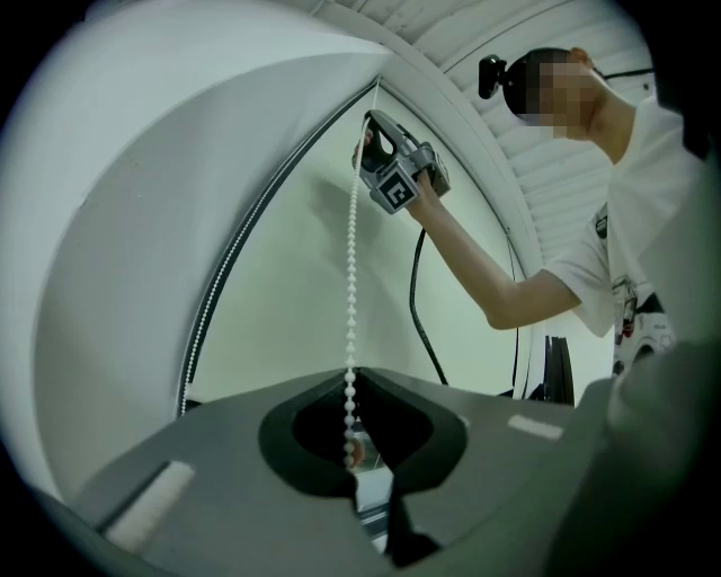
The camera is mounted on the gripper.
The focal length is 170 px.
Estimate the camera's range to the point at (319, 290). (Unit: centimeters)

Looks like 27.6 cm.

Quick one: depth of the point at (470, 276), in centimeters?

I'd estimate 26.2 cm.

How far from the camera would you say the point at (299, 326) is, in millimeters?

Estimated at 249 mm.

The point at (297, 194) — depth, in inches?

About 11.2 in from the camera.

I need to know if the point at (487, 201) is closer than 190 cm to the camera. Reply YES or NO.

YES

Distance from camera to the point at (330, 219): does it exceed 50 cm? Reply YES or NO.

NO

